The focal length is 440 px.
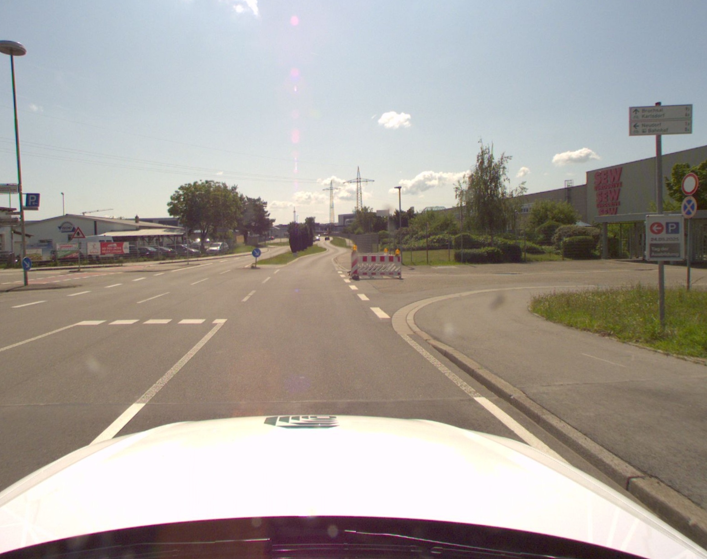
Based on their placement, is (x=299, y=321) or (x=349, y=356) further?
(x=299, y=321)

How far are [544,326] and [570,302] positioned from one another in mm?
1591

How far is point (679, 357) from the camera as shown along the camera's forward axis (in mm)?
5833

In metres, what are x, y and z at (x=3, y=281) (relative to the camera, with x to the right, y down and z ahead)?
(-18.07, 0.17, 20.62)

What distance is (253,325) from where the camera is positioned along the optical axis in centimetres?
852

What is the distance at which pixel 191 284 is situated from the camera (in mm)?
17560

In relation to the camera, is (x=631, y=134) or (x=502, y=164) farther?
(x=502, y=164)

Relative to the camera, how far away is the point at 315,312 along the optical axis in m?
10.4

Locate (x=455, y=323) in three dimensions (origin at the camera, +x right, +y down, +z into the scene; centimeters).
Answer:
(183, 79, 864)

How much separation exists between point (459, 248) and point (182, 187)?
4820cm

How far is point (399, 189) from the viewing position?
29.6 meters

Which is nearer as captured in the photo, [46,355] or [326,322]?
[46,355]

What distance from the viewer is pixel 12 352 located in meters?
6.09

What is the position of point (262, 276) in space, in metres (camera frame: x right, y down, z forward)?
(-4.54, -0.14, 21.23)

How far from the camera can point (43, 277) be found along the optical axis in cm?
2253

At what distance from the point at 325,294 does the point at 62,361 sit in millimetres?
8691

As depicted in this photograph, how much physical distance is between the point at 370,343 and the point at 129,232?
61.7 meters

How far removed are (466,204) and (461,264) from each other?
7.64 m

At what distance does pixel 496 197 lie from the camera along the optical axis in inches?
1315

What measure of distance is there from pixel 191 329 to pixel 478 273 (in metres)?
17.7

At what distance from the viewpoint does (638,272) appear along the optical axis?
21.6 metres

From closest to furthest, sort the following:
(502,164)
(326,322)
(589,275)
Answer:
(326,322) → (589,275) → (502,164)

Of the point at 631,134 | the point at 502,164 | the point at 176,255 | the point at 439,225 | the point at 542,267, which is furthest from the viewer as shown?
the point at 439,225
